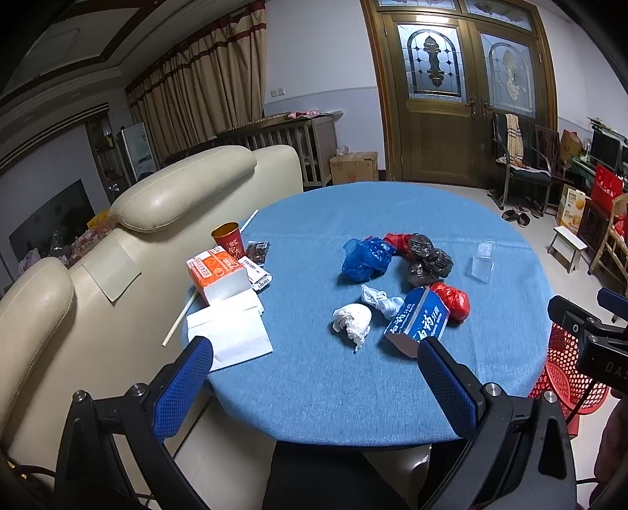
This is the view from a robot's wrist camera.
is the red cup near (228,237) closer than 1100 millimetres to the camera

yep

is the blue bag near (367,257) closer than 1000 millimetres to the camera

yep

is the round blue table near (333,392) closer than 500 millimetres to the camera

yep

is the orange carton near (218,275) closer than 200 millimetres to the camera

nope

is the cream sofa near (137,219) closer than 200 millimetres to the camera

nope

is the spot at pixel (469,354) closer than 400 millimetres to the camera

yep

